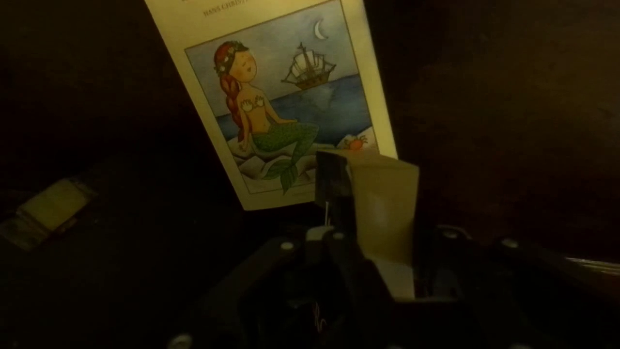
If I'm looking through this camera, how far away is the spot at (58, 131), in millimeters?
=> around 304 mm
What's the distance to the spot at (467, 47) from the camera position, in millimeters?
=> around 211 mm
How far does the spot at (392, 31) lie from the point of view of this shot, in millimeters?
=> around 214 mm
